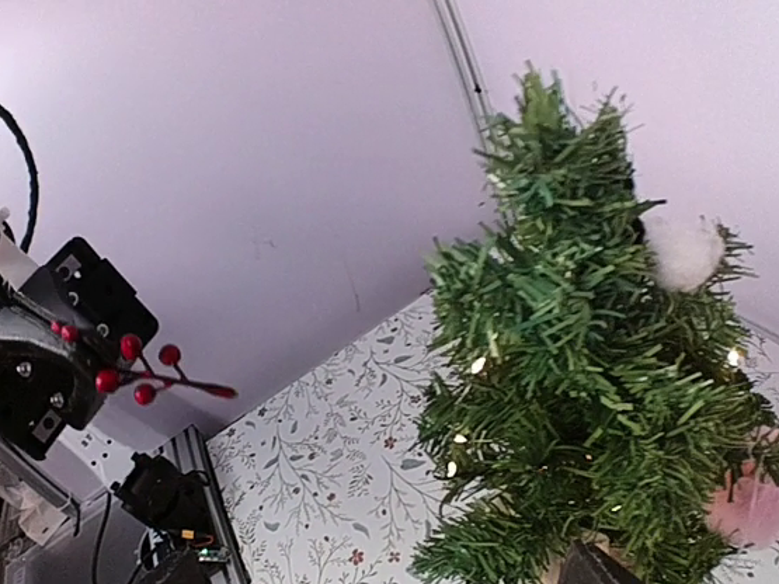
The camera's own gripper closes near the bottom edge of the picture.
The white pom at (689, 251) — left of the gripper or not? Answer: no
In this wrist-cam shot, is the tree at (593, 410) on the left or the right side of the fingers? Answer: right
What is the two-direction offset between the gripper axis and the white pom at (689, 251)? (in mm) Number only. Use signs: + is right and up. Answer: 130, 46
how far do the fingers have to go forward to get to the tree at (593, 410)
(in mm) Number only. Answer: 85
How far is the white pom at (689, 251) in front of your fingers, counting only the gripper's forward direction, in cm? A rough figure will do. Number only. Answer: 10
